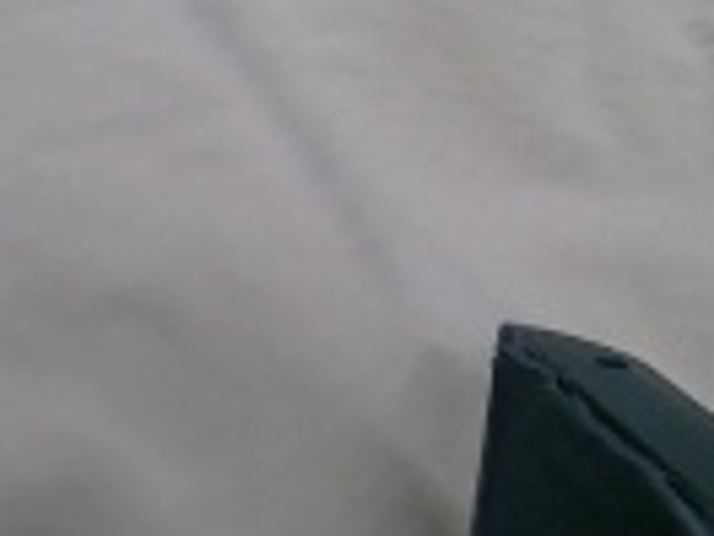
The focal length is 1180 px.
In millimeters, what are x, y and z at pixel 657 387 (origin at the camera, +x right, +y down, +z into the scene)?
(22, 10, 98)

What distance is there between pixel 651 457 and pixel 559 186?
94 millimetres

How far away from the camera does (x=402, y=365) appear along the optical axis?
153 mm

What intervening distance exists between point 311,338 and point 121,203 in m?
0.033

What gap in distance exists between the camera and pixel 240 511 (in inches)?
5.44

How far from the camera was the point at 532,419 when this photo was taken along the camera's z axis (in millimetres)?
99

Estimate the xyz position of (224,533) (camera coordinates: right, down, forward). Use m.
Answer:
(-0.016, 0.031, 0.136)

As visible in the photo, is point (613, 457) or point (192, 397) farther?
point (192, 397)

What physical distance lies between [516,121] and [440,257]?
0.029m

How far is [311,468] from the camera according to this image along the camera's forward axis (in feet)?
0.470

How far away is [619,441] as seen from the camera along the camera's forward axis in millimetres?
89

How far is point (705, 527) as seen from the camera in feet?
0.259

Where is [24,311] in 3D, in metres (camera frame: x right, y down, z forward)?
(-0.043, 0.005, 0.149)

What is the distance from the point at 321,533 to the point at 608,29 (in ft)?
0.332

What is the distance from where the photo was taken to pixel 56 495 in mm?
128

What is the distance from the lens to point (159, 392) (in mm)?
146

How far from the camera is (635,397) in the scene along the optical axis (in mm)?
95

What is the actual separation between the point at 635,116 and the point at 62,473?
0.102m
